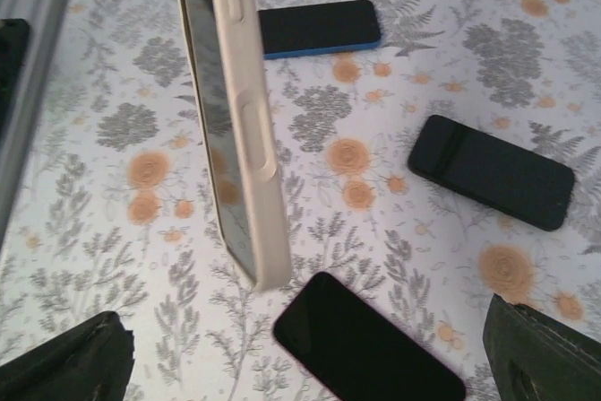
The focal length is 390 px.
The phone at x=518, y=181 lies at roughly 35.4 cm from the camera.
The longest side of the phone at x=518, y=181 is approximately 14.5 cm.
